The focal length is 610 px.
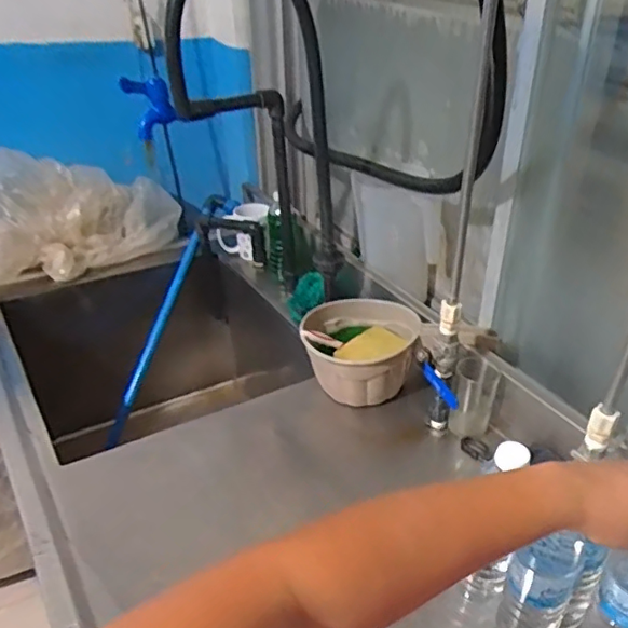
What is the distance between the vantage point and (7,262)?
1.202 meters

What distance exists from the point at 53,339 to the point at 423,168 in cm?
78.7

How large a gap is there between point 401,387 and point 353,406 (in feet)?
0.288

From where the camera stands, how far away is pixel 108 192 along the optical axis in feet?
4.186

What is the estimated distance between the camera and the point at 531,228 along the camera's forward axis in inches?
32.50

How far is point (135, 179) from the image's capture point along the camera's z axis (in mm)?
1386

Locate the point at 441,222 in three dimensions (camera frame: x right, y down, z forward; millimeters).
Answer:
(207, -141, 969)

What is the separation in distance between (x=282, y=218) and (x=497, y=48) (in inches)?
23.01

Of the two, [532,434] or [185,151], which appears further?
[185,151]

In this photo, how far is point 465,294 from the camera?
101.4 centimetres

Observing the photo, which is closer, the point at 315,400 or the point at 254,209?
the point at 315,400

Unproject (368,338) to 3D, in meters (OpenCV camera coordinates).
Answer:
(0.087, 0.040, 0.926)

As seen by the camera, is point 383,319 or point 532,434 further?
point 383,319

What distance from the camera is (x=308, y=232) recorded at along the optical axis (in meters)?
1.173

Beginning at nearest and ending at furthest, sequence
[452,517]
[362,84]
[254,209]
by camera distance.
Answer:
[452,517] < [362,84] < [254,209]

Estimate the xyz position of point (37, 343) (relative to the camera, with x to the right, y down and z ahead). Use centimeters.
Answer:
(-52.7, 6.7, 127.3)

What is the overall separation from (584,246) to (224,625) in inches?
29.06

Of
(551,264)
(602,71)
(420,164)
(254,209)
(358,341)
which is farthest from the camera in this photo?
(254,209)

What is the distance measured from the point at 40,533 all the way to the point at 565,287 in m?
0.741

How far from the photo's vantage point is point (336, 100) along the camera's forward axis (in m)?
1.236

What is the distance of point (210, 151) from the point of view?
1418mm

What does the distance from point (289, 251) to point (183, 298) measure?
0.927 feet

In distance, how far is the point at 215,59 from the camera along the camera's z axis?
140.1 centimetres
